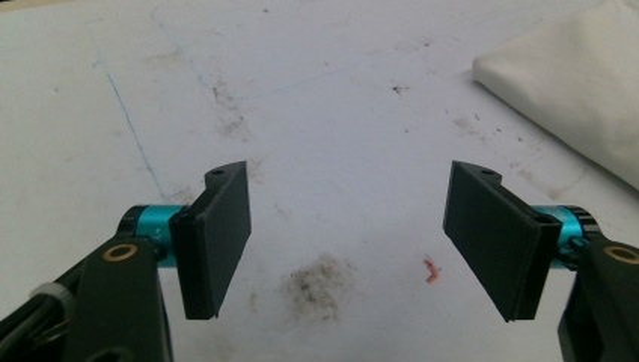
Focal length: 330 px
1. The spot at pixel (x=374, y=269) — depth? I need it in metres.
From the lens, the spot at pixel (x=374, y=269) is about 0.150 m away.
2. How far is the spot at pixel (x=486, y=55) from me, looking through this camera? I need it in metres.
In camera coordinates, the spot at pixel (x=486, y=55) has a depth of 0.240 m.
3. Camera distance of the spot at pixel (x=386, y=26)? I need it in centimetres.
Measured from the camera, the spot at pixel (x=386, y=26) is 29.9 cm away.
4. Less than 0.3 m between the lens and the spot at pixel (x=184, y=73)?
Yes
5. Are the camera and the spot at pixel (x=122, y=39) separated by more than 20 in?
No
